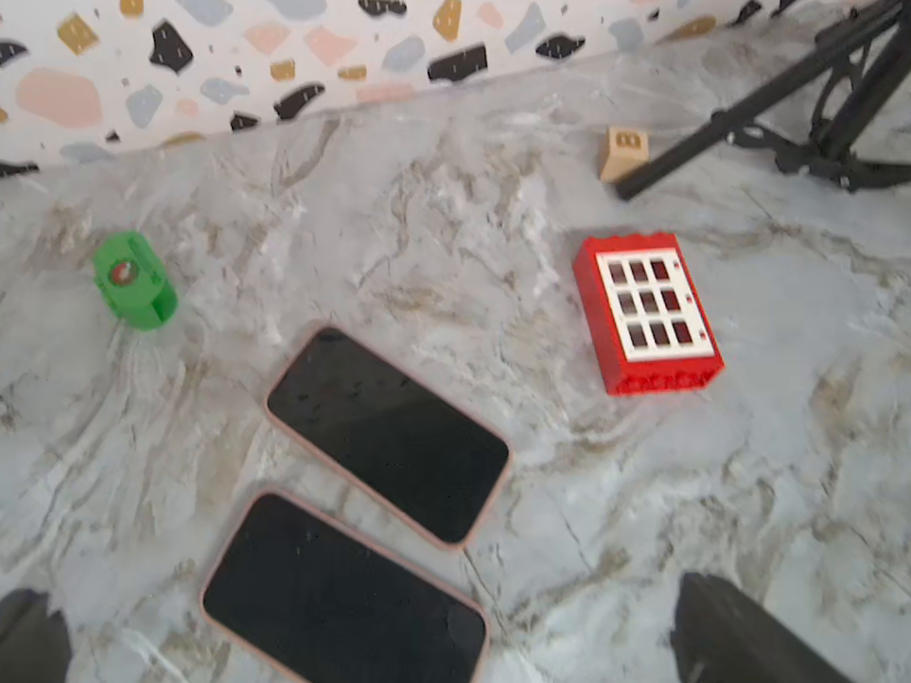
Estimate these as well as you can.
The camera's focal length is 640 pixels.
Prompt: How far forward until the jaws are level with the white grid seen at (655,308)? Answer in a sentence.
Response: The gripper's remaining advance to be level with the white grid seen at (655,308) is 0.289 metres.

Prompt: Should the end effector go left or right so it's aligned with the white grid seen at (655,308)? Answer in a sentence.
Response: The side of the gripper that the white grid seen at (655,308) is on is the right.

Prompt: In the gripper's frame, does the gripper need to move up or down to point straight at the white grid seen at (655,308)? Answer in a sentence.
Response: In gripper coordinates, pointing straight at the white grid seen at (655,308) requires the gripper to move down.

